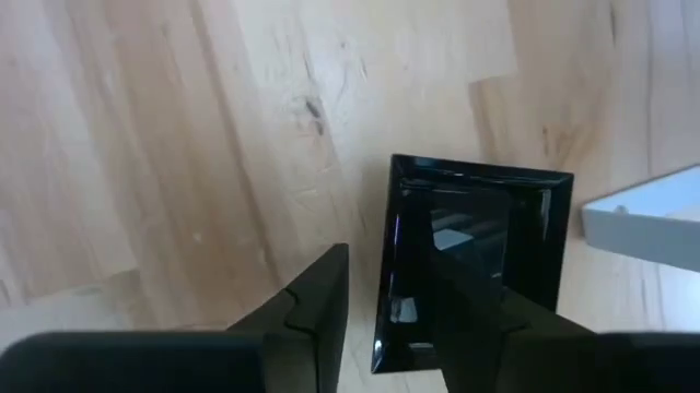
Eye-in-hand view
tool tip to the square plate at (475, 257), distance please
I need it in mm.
27
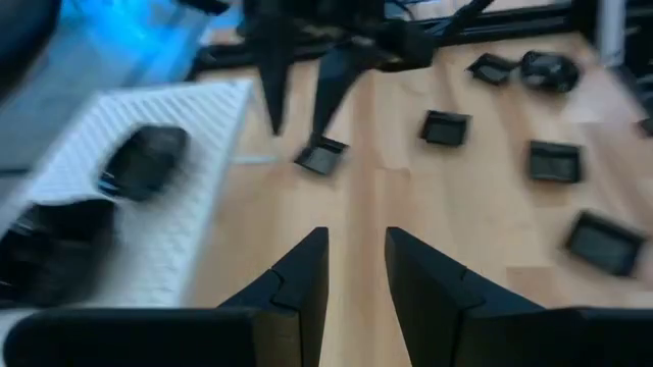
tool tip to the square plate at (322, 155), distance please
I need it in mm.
382
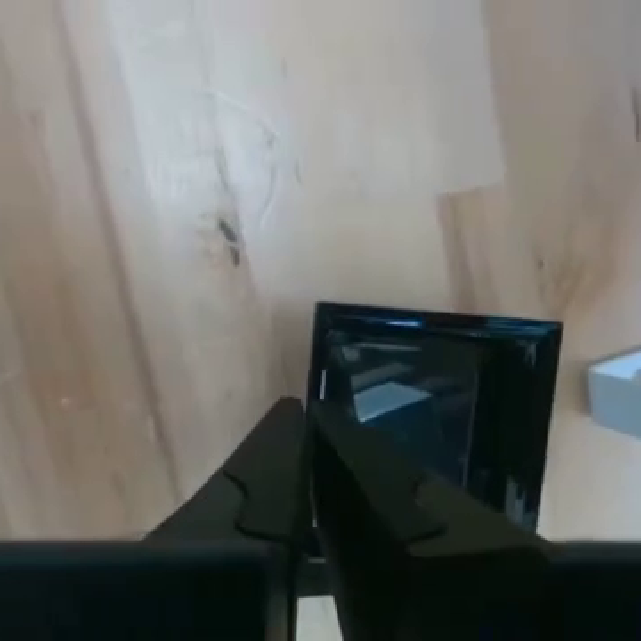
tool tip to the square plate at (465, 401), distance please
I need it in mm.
40
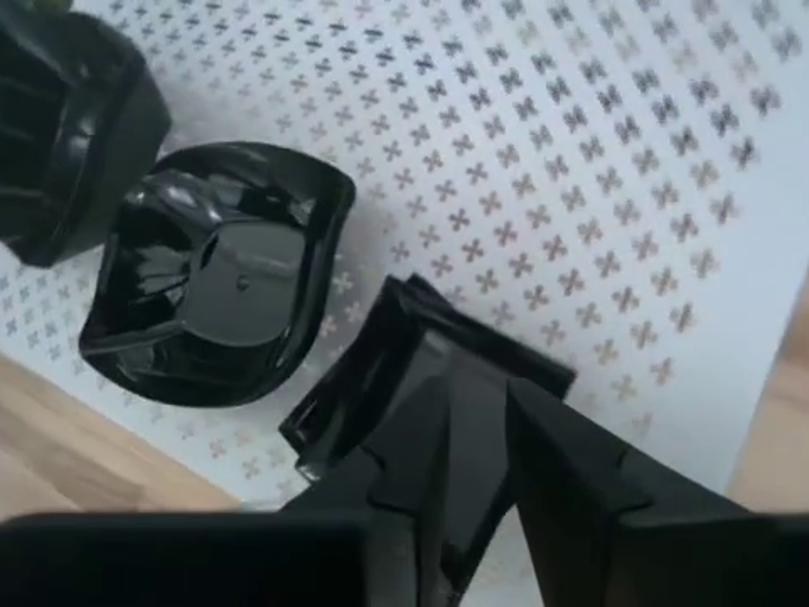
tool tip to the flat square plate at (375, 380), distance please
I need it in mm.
50
